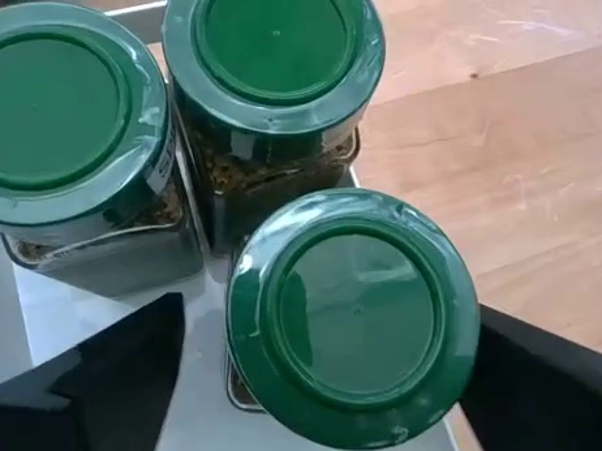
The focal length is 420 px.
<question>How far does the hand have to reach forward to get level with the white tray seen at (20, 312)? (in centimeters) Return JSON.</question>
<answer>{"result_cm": 5.1}</answer>
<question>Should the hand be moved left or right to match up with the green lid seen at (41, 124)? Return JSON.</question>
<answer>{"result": "left"}</answer>
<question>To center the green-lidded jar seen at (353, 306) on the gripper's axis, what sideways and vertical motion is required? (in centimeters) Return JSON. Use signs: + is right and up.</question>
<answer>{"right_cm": 0.6, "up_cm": 2.0}</answer>
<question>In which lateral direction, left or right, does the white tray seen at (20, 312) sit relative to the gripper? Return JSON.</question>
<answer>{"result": "left"}</answer>
